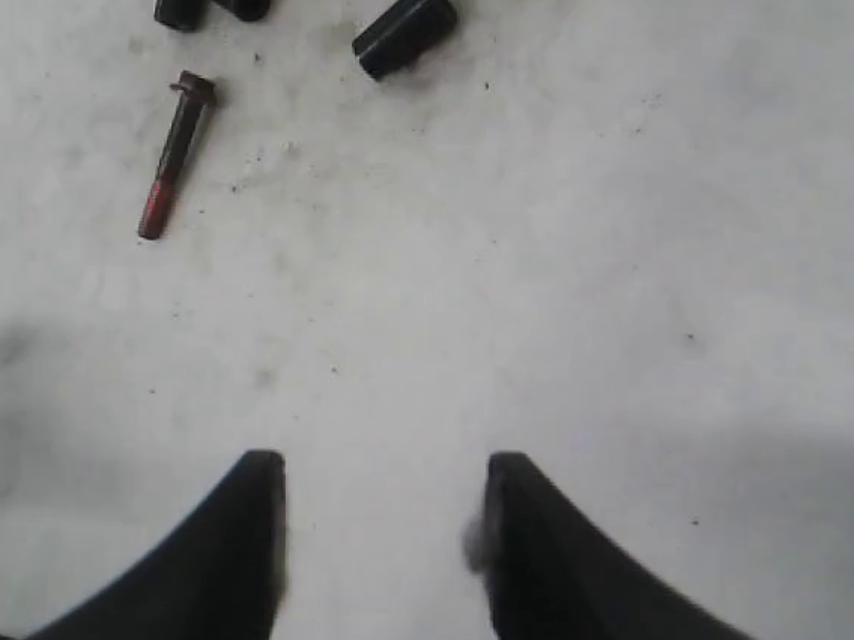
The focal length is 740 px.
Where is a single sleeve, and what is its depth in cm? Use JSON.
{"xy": [403, 29], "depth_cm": 24.8}
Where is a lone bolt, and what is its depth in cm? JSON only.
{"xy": [175, 153], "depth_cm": 31.8}
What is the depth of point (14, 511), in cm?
36.2
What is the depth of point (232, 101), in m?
0.309
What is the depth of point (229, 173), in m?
0.304
